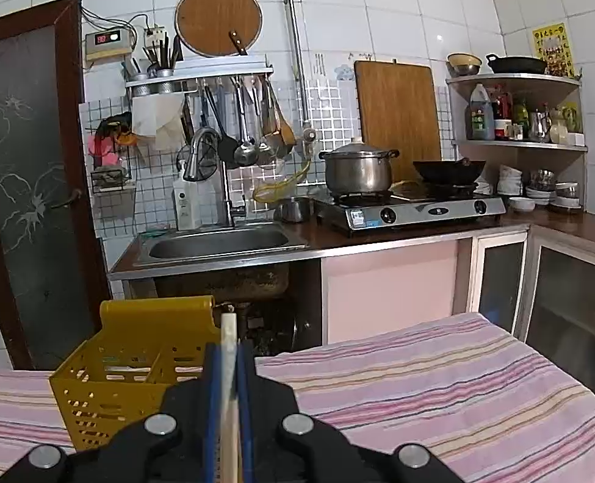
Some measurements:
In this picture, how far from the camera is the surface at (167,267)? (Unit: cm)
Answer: Roughly 98.4 centimetres.
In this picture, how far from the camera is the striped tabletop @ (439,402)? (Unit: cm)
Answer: Roughly 38.2 centimetres.
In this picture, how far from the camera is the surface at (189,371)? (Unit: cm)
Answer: Roughly 32.4 centimetres.
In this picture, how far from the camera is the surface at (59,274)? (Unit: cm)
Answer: Roughly 146.3 centimetres.
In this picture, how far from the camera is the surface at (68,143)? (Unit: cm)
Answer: Roughly 134.8 centimetres.
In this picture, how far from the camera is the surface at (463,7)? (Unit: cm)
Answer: Roughly 169.7 centimetres.
